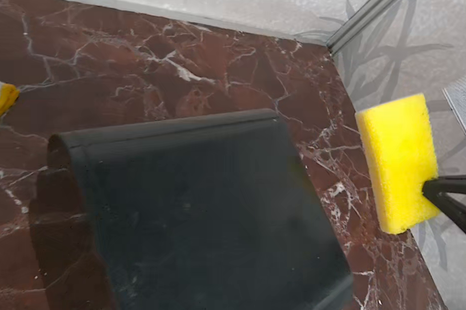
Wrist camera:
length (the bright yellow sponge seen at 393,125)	0.12 m.
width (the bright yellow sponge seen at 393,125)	0.07 m.
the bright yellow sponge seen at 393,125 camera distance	0.32 m.
